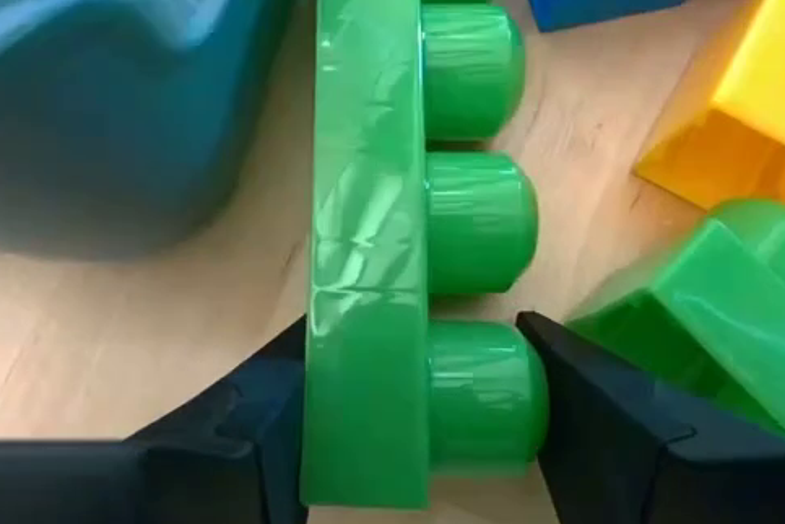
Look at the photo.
Operator: If the image is covered over from the top downward, is the end stud hidden before the long green block at column 369, row 233?
Robot: no
Operator: Which way would a fan aimed from the long green block at column 369, row 233 at the end stud push the air, right or left as seen by the camera?
Robot: right
Operator: Reading the picture as a north-up map, is the flat underside further south than the long green block at column 369, row 233?
Robot: yes
Operator: Counting objects from the left edge of the photo, would the long green block at column 369, row 233 be counted before the end stud?
Robot: yes
